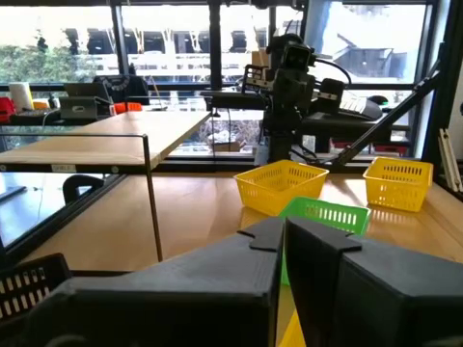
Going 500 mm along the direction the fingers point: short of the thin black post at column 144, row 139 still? No.
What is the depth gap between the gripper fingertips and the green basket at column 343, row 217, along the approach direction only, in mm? 347
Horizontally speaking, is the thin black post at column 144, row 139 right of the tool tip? No.
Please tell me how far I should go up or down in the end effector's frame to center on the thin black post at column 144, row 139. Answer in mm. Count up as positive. -24
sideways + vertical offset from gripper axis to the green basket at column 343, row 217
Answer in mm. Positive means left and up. [-129, -176]
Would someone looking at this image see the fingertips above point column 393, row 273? Yes.
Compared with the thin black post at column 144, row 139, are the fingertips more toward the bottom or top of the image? Bottom.
